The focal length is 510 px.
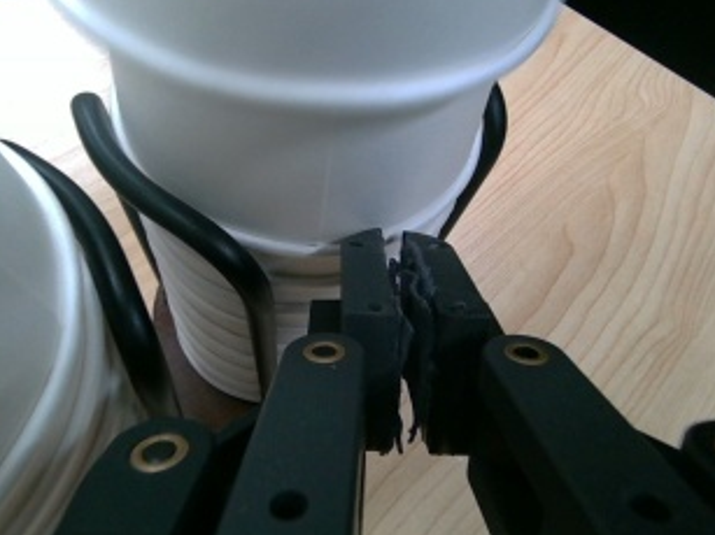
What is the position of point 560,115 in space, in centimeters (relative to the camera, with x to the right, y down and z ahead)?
(13.4, -10.1, 33.9)

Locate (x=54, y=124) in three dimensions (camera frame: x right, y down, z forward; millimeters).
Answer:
(-163, -77, 265)

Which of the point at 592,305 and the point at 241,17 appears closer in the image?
the point at 241,17

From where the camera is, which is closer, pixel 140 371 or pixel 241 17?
pixel 241 17

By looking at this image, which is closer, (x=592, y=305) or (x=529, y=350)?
(x=529, y=350)

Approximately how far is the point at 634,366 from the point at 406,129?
0.707 ft

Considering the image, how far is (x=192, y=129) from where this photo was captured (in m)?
0.087

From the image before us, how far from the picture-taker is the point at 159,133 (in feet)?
0.305

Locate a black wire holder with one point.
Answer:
(187, 222)

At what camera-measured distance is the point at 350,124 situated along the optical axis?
0.082 metres

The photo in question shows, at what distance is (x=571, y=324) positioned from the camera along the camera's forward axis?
0.254 meters

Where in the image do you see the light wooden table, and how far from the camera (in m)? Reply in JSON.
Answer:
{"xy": [639, 243], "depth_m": 0.291}

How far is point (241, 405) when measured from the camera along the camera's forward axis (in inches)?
7.70

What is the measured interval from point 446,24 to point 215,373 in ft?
0.477

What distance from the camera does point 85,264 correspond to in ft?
0.283

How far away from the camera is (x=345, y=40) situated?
0.072 meters

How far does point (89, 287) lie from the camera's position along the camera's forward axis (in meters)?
0.084

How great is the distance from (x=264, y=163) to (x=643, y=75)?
0.391 m

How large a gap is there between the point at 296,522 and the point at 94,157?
0.291 feet
